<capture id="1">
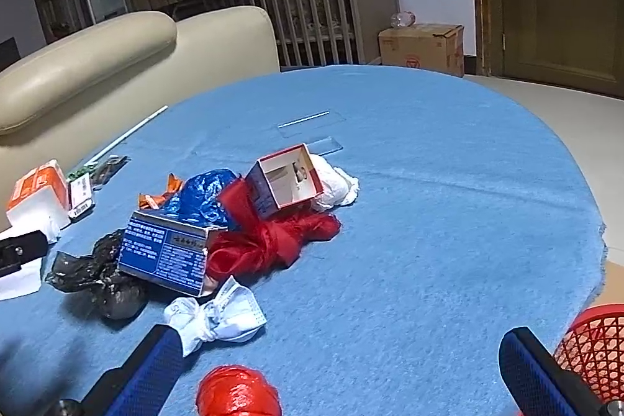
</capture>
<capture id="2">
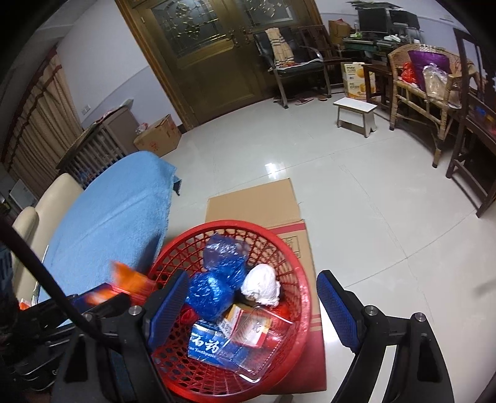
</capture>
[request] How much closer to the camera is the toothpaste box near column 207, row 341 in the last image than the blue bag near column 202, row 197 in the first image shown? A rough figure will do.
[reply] 82 millimetres
